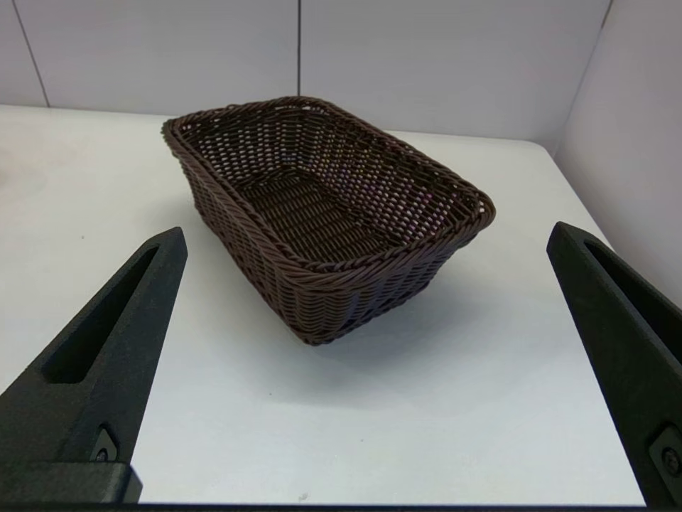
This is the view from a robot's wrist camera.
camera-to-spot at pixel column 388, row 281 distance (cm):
34.3
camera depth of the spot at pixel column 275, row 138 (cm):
52.8
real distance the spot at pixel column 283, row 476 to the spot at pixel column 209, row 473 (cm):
4.5
